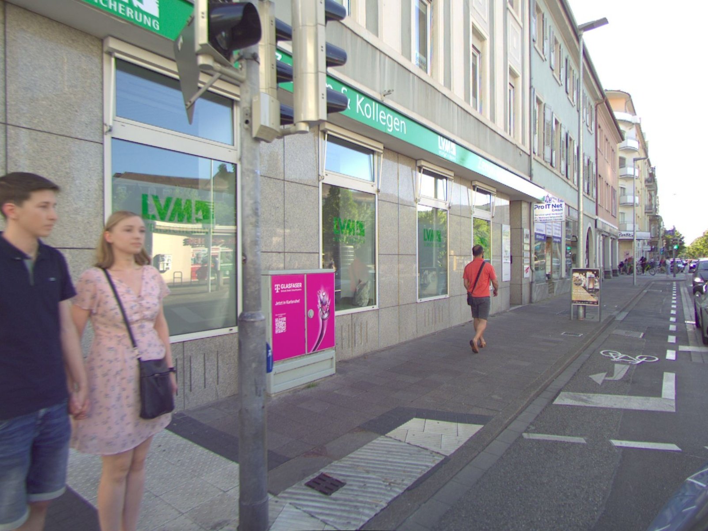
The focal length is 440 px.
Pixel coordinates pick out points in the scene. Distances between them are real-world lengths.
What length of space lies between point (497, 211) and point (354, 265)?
6.06 m

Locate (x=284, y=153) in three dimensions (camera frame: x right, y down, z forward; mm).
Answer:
(-861, -1333, 5415)

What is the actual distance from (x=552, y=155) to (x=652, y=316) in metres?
7.08

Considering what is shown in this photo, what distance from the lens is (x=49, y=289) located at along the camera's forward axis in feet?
5.81

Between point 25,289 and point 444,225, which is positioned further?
point 444,225

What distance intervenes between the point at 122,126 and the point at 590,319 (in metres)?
10.6

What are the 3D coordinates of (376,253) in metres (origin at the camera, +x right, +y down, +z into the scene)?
(0.37, -0.19, 7.13)

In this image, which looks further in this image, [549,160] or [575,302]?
[549,160]

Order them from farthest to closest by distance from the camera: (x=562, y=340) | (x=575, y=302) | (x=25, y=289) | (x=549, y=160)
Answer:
(x=549, y=160) > (x=575, y=302) > (x=562, y=340) > (x=25, y=289)

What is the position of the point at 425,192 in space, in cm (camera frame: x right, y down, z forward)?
(158, -157, 979)

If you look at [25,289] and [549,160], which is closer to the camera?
[25,289]

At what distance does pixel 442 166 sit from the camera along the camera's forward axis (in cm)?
883

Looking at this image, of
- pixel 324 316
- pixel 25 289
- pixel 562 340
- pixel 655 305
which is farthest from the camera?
pixel 655 305

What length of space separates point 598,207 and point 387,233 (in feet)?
79.5

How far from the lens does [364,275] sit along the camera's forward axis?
24.3ft

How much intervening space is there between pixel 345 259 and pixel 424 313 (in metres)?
1.98

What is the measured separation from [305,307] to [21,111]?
316 centimetres

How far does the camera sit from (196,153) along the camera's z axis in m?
4.49

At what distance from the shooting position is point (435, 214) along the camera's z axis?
9642mm

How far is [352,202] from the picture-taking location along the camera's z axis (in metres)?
7.49

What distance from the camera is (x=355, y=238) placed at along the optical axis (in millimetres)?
6930

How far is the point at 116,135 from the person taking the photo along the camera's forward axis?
380cm

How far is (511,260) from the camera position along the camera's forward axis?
505 inches
